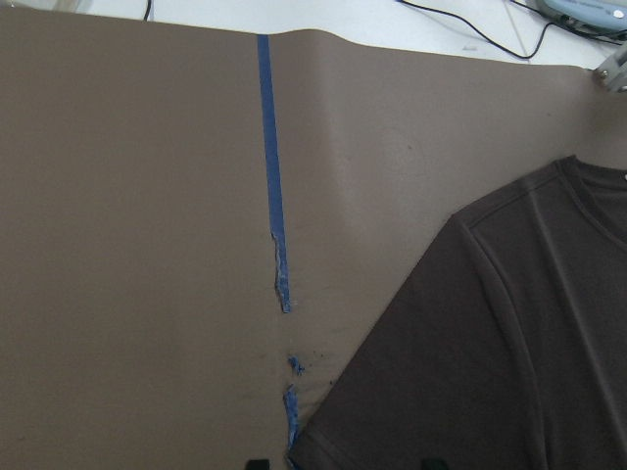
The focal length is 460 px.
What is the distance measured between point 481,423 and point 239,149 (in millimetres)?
260

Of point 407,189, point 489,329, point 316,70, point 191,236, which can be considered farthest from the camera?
point 316,70

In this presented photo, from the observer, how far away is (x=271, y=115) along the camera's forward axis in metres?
0.37

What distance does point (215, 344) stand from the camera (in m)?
0.28

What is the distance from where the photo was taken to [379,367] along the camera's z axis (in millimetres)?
303

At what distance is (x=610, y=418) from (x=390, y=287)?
0.18 meters

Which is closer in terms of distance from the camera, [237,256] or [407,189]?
[237,256]

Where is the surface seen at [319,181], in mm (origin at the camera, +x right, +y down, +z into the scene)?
(5, -44, 355)

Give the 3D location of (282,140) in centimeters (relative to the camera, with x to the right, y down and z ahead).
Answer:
(-2.5, -7.8, 36.5)

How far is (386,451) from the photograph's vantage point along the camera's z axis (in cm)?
28.1

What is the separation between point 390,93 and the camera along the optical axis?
41.6 cm

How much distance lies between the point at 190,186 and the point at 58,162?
90 millimetres

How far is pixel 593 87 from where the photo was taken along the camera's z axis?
489 mm

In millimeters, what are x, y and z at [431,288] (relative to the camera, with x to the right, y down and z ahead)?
(87, 38, 338)

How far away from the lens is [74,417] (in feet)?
0.82

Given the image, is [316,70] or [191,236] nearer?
[191,236]

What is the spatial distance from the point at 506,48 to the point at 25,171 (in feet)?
2.09

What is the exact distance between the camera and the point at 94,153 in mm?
323

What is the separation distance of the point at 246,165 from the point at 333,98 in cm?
10.8

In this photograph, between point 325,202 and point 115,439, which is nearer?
point 115,439

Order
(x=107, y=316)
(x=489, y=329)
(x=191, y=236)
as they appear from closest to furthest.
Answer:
(x=107, y=316) < (x=191, y=236) < (x=489, y=329)

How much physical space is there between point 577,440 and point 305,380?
193 mm

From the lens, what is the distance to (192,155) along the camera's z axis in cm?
34.0
